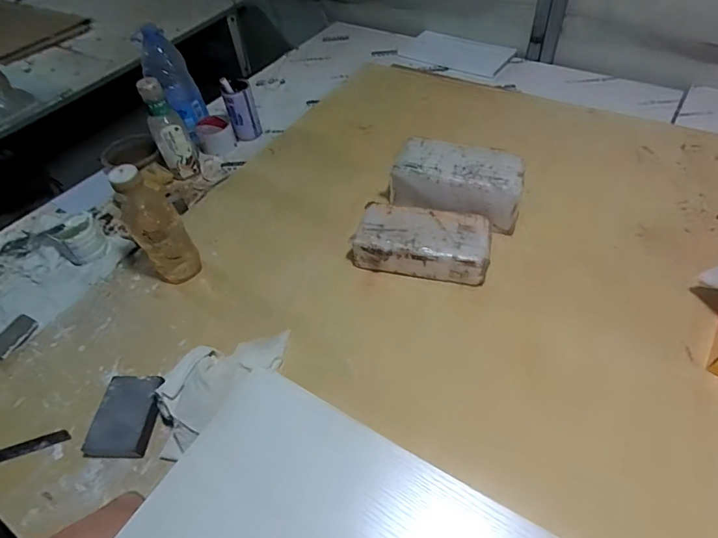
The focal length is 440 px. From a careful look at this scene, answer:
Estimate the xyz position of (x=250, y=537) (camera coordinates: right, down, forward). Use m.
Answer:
(-0.096, 0.238, 0.387)

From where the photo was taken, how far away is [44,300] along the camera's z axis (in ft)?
2.288

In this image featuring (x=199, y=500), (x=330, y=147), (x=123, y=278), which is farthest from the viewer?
(x=330, y=147)

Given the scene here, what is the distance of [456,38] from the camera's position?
120.3cm

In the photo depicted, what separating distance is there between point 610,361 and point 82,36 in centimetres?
160.7

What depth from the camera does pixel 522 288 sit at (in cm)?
66.8

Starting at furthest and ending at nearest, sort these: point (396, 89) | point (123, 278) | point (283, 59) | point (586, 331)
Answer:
point (283, 59) → point (396, 89) → point (123, 278) → point (586, 331)

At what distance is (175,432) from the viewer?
52.7 cm

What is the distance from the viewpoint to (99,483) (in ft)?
1.710

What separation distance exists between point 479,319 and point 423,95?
2.246ft

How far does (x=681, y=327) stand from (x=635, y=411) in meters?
0.162

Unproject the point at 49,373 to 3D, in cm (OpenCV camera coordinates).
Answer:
(-44.0, 14.8, 62.2)

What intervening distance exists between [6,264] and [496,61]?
115.2cm

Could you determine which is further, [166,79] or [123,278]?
[166,79]

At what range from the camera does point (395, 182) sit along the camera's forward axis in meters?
0.745

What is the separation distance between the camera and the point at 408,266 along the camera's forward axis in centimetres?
67.6

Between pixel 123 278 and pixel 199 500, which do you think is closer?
pixel 199 500

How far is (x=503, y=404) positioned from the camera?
552mm

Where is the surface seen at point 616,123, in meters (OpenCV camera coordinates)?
(0.538, -0.304, 0.915)

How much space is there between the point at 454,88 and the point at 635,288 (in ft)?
2.231

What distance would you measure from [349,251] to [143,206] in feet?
1.022

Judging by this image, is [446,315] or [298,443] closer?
[298,443]

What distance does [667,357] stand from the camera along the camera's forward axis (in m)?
0.577
